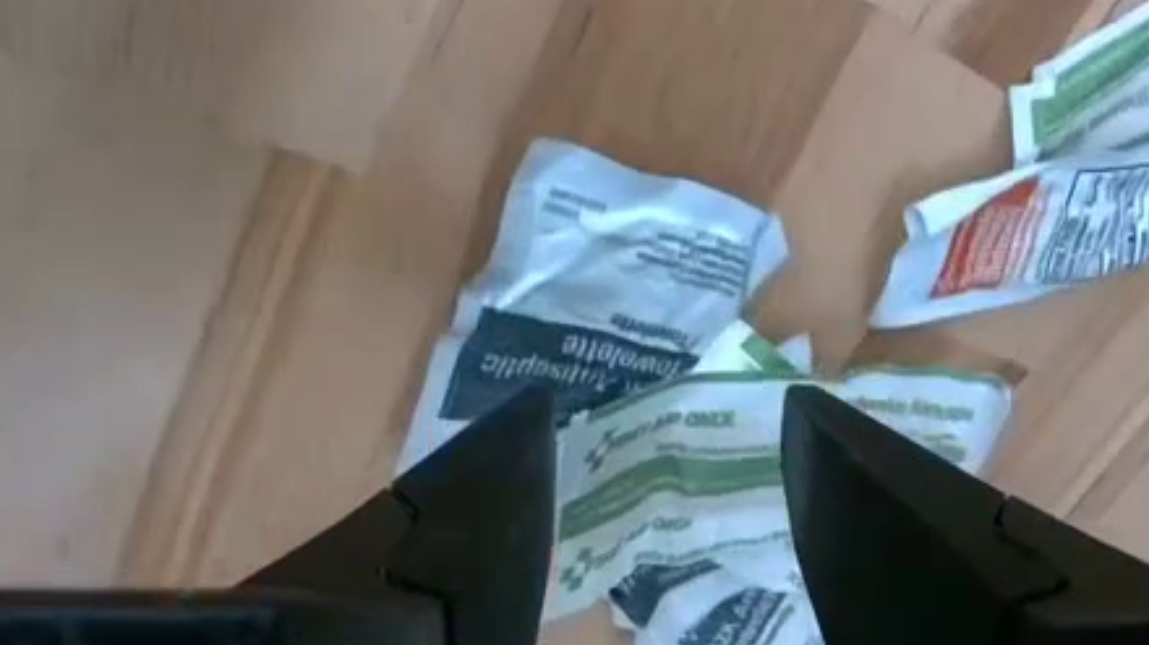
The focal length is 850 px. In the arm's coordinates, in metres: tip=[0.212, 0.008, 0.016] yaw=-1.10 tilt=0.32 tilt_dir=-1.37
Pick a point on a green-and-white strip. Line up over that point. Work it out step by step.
Green-and-white strip: pixel (680, 442)
Going straight down, the gripper lands at: (634, 375)
Offset right in the picture ≈ 0.007 m
Offset up in the picture ≈ -0.013 m
Picture right, in the arm's axes = (cos(yaw), sin(yaw)) = (cos(-1.10), sin(-1.10)) = (0.454, -0.891)
Picture up, in the arm's axes = (-sin(yaw), cos(yaw)) = (0.891, 0.454)
Move = offset right * picture right + offset up * picture up = 0.007 * (0.454, -0.891) + (-0.013) * (0.891, 0.454) = (-0.008, -0.012) m
Goal = tip + move = (0.212, 0.008) + (-0.008, -0.012) = (0.204, -0.004) m
Distance to move = sqrt((-0.008)^2 + (-0.012)^2) = 0.014 m
Lined up before moving (within 0.02 m)? 0.014 < 0.02, so yes
